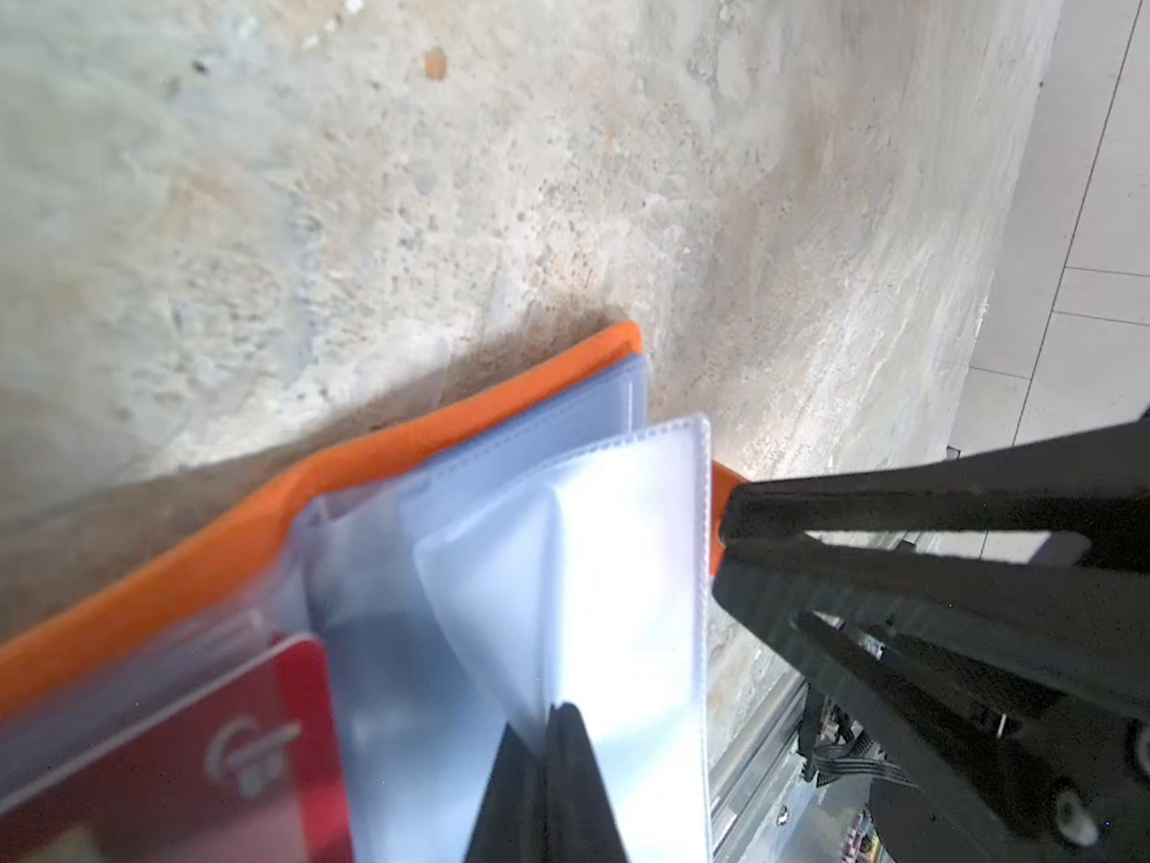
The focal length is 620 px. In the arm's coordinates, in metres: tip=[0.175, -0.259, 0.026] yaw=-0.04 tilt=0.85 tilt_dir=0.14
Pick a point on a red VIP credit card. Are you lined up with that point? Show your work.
Red VIP credit card: at (199, 808)
Spot straight below the gripper: (486, 706)
Offset right in the picture ≈ -0.043 m
Offset up in the picture ≈ 0.022 m (as if seen from straight overhead; perspective puts the point's pixel below the landing spot)
Picture right, in the arm's axes = (cos(yaw), sin(yaw)) = (cos(-0.04), sin(-0.04)) = (0.999, -0.040)
Picture up, in the arm's axes = (-sin(yaw), cos(yaw)) = (0.040, 0.999)
Move = offset right × picture right + offset up × picture up = -0.043 × (0.999, -0.040) + 0.022 × (0.040, 0.999) = (-0.042, 0.024) m
Goal = tip + move = (0.175, -0.259) + (-0.042, 0.024) = (0.133, -0.235) m
Distance to move = √((-0.042)² + 0.024²) = 0.048 m
Lined up (within 0.02 m)? 0.048 ≥ 0.02, so no
